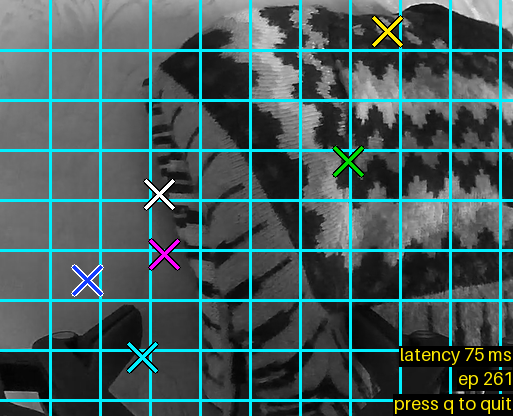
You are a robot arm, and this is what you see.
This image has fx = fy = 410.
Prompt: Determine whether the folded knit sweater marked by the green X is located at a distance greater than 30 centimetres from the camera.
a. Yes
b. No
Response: b. No

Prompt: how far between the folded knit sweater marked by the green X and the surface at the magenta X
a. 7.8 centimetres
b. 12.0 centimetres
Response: a. 7.8 centimetres

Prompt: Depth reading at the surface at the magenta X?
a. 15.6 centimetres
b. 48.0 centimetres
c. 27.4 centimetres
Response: a. 15.6 centimetres

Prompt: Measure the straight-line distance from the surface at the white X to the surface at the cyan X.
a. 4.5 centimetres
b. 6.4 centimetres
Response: b. 6.4 centimetres

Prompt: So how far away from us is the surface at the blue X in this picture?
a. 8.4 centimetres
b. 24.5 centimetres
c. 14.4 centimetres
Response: c. 14.4 centimetres

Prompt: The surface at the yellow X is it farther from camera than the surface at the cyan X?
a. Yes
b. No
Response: a. Yes

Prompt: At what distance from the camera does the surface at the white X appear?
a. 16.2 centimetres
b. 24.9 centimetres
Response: a. 16.2 centimetres

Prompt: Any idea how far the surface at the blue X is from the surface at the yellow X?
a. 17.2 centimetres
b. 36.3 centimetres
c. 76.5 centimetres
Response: a. 17.2 centimetres

